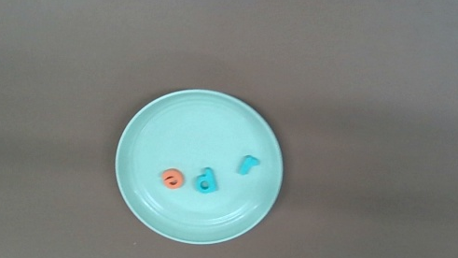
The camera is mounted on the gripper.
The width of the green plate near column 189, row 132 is 198 millimeters.
